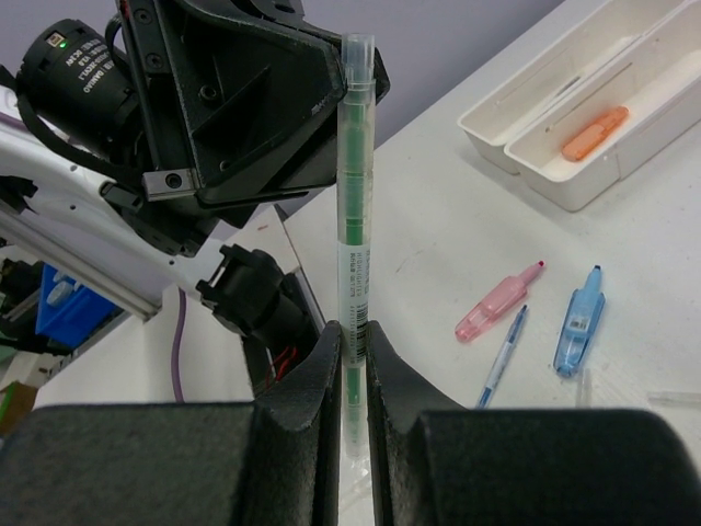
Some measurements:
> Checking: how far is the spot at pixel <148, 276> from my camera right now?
766 mm.
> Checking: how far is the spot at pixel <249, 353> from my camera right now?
590 mm.
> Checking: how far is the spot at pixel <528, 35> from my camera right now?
692 mm.
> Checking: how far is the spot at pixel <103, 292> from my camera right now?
721 mm.
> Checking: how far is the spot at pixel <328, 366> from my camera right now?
102 mm.
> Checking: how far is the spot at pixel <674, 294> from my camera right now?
363 mm.
